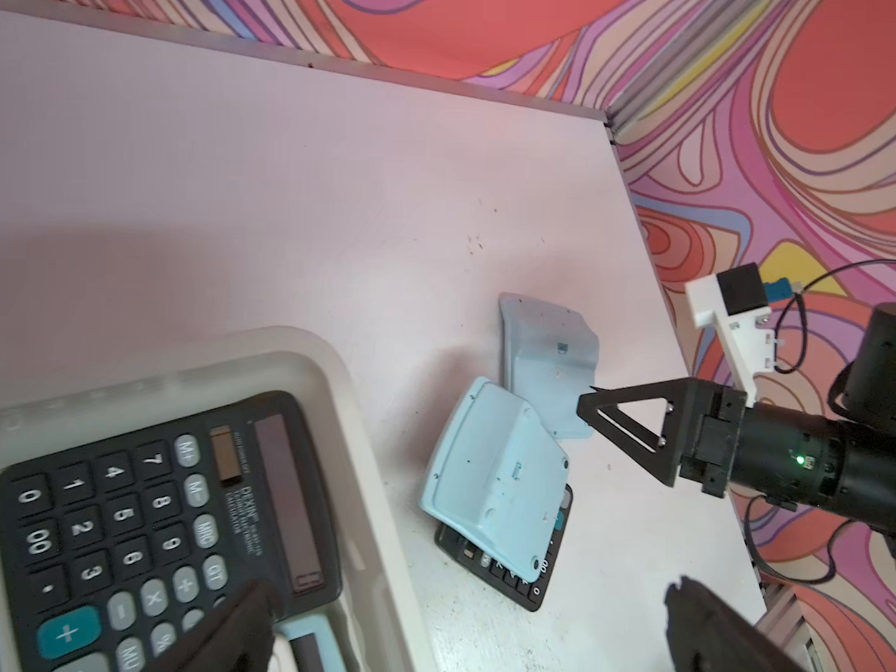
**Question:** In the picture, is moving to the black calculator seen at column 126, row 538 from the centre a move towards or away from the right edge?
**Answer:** away from

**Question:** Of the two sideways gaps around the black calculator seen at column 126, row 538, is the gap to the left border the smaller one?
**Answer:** yes

